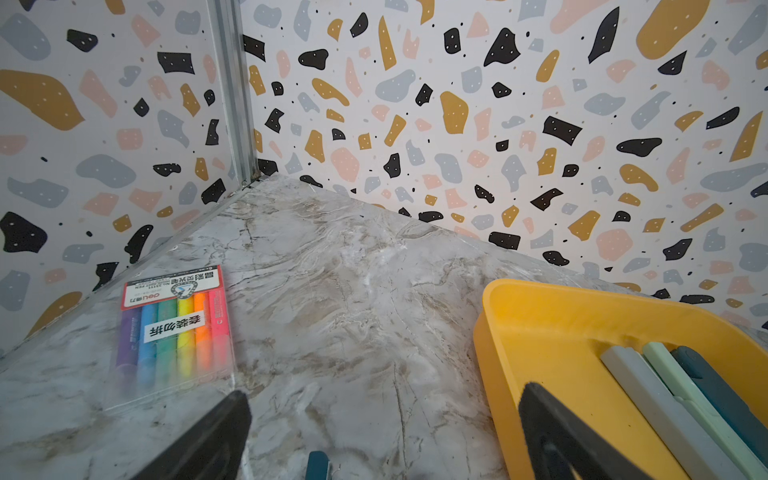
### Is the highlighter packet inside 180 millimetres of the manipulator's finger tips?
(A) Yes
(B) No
(B) No

